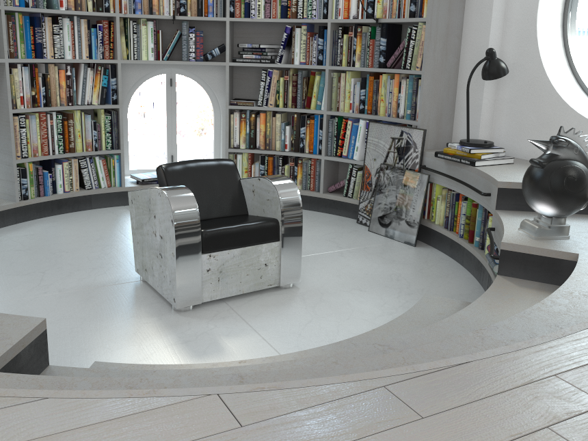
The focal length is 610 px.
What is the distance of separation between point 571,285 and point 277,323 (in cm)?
144

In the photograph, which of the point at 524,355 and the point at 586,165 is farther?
the point at 586,165

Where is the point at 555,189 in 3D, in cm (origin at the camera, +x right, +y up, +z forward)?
(126, 15, 295)

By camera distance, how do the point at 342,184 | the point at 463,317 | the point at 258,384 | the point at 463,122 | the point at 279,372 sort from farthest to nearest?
1. the point at 342,184
2. the point at 463,122
3. the point at 463,317
4. the point at 279,372
5. the point at 258,384

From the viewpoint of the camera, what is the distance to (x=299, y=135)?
212 inches

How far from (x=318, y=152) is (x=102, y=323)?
2.77m

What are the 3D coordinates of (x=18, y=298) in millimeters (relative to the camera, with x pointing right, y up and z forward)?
(-1558, -441, 3408)

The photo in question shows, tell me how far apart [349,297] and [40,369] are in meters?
1.98

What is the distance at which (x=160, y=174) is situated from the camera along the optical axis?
369cm

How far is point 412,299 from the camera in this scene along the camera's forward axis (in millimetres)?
3615

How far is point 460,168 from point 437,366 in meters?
2.92

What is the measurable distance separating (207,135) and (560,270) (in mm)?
29860

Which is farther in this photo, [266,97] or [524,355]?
[266,97]

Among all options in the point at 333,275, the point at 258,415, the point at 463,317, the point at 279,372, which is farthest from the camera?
the point at 333,275

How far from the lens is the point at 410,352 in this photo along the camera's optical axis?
188 centimetres

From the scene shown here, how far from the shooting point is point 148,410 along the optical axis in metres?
1.24

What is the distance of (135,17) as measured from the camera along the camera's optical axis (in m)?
5.03

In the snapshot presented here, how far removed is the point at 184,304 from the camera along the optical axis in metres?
3.29

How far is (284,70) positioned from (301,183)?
3.49 ft

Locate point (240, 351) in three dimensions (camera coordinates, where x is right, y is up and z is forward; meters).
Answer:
(-0.26, -0.63, 2.92)

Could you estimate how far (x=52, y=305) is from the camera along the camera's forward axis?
3330 millimetres

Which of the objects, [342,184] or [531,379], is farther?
[342,184]

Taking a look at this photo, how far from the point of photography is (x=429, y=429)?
122cm
